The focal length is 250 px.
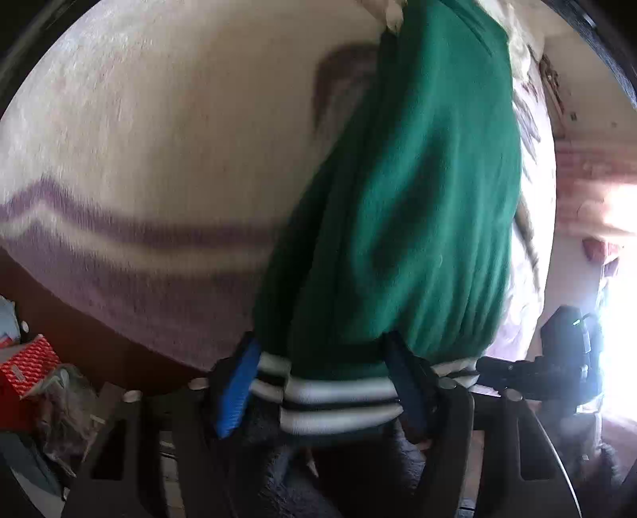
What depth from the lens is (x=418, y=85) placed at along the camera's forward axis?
10.2 cm

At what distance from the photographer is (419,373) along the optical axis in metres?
0.09

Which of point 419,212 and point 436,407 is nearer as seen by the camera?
point 436,407

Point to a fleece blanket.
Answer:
(160, 140)

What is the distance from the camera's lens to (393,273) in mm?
118

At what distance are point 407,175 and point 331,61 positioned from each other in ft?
0.51

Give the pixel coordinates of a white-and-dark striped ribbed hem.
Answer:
(339, 393)

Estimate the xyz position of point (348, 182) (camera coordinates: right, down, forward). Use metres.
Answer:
(0.014, -0.042, 0.117)

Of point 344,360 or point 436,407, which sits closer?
point 436,407

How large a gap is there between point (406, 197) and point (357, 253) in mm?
40

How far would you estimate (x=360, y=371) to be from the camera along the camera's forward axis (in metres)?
0.12

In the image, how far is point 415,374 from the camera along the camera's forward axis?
8.7cm

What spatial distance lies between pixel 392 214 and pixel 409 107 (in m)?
0.06

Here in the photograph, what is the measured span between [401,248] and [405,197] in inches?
1.06

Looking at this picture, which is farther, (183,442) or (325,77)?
(325,77)

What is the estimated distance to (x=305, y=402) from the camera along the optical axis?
4.62 inches

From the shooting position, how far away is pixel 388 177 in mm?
113

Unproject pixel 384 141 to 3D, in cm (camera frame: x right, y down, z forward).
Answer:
(3.2, -6.3, 10.9)

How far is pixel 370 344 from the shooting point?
0.12 m

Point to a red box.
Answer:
(27,363)

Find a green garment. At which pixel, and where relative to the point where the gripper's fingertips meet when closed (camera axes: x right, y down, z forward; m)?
(418, 207), offset (0.052, -0.066, -0.011)
